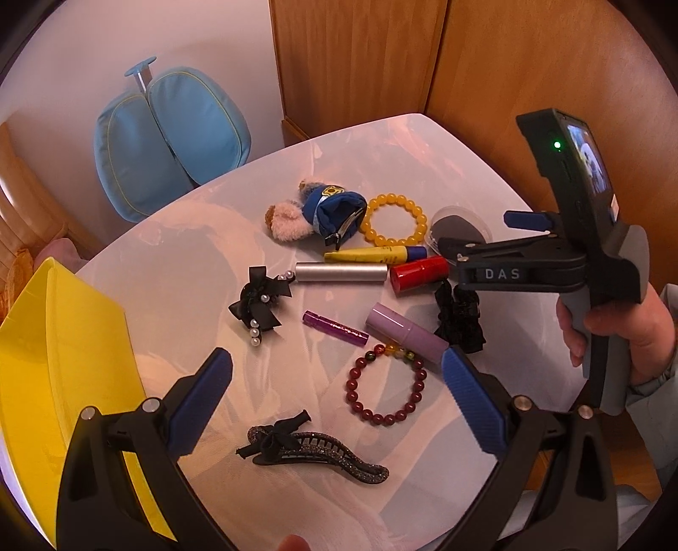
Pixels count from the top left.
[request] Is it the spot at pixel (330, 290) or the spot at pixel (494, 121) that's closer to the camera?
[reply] spot at pixel (330, 290)
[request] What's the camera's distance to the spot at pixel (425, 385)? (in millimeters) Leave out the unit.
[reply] 205
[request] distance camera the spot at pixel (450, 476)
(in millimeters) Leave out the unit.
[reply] 165
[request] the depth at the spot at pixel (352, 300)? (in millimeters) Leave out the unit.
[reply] 240
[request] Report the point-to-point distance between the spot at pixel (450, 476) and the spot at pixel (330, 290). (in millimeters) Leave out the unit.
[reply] 214
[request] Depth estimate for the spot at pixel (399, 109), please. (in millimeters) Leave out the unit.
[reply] 443
